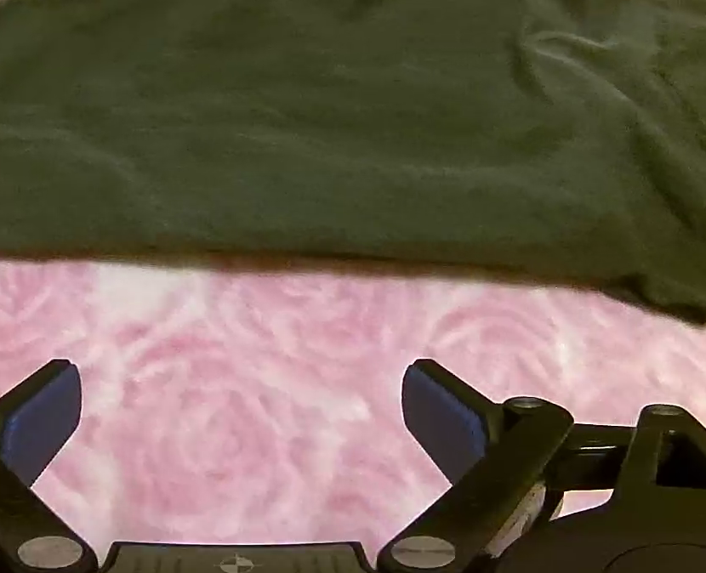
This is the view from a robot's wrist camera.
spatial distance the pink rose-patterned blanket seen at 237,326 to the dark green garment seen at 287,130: 4.3 inches
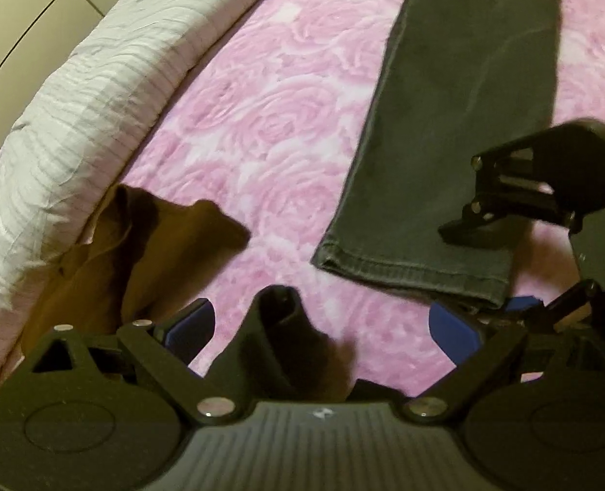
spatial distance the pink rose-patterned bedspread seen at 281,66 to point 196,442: 17.6 inches
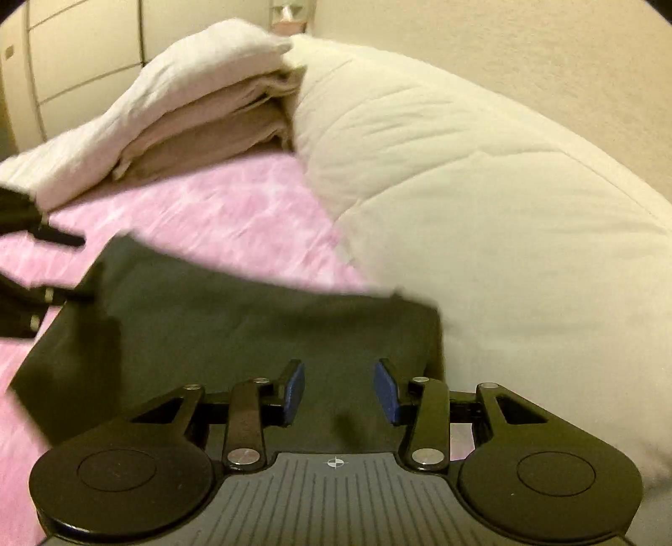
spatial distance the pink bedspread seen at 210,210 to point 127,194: 10.7 inches
